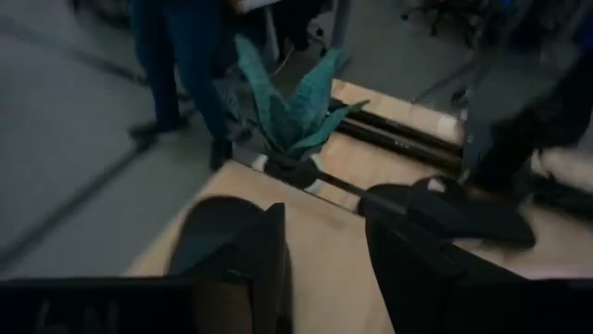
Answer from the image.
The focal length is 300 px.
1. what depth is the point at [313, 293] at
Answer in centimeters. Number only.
25.1
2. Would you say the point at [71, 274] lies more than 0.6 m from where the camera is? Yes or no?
yes
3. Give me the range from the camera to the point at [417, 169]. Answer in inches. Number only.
22.6
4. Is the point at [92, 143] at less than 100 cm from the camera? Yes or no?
no
